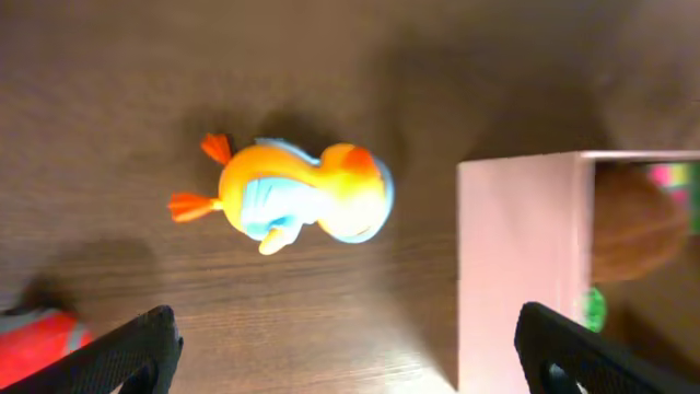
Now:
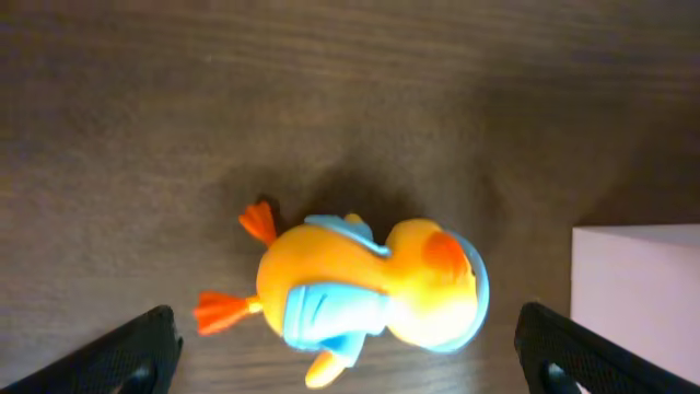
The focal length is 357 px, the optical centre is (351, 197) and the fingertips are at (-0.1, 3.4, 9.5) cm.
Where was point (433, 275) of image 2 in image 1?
[352, 176]
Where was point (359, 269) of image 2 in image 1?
[297, 171]
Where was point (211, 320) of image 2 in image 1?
[182, 211]
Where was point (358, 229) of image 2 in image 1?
[296, 147]
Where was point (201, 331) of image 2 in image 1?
[175, 218]
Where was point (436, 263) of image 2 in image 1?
[354, 166]
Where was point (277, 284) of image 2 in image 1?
[236, 181]
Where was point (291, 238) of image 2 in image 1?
[245, 152]
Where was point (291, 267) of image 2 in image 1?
[247, 169]
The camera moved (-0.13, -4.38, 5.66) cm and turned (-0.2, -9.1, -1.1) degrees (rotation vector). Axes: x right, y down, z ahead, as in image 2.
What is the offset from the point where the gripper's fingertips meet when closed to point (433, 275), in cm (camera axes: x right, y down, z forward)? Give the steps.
Match in image 1: (352, 176)
Lens distortion: small
With the camera's turn undone = (352, 176) rotated by (0.2, 9.1, 1.1) degrees = (410, 175)
Disparity in y = 175 − 275 = -100 px
Pixels from centre = 175 − 197 = -22 px
Depth = (focal length × move down − pixels from centre × move ahead) ÷ disparity = (357 × (-4.38) − (-22) × 5.66) ÷ (-100) = (-1563.66 − (-124.52)) ÷ (-100) = -1439.14 ÷ (-100) = 14.4 cm
Right of the camera = (x − centre x) × depth ÷ focal length = (433 − 351) × 14.4 ÷ 357 = 3.3 cm
Down from the camera = (y − centre y) × depth ÷ focal length = (275 − 197) × 14.4 ÷ 357 = 3.1 cm
From the fingertips = (right, down, depth) − fingertips = (3.3, 3.1, 14.4) − (-0.1, 3.4, 9.5) = (3.4, -0.3, 4.9) cm
Between the fingers? no
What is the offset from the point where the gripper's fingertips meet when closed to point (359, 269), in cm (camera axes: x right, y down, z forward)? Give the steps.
Match in image 1: (297, 171)
Lens distortion: small
With the camera's turn undone = (297, 171) rotated by (0.2, 9.1, 1.1) degrees = (355, 170)
Disparity in y = 170 − 269 = -99 px
Pixels from centre = 170 − 197 = -27 px
Depth = (focal length × move down − pixels from centre × move ahead) ÷ disparity = (357 × (-4.38) − (-27) × 5.66) ÷ (-99) = (-1563.66 − (-152.82)) ÷ (-99) = -1410.84 ÷ (-99) = 14.3 cm
Right of the camera = (x − centre x) × depth ÷ focal length = (359 − 351) × 14.3 ÷ 357 = 0.3 cm
Down from the camera = (y − centre y) × depth ÷ focal length = (269 − 197) × 14.3 ÷ 357 = 2.9 cm
From the fingertips = (right, down, depth) − fingertips = (0.3, 2.9, 14.3) − (-0.1, 3.4, 9.5) = (0.4, -0.5, 4.8) cm
Between the fingers? no
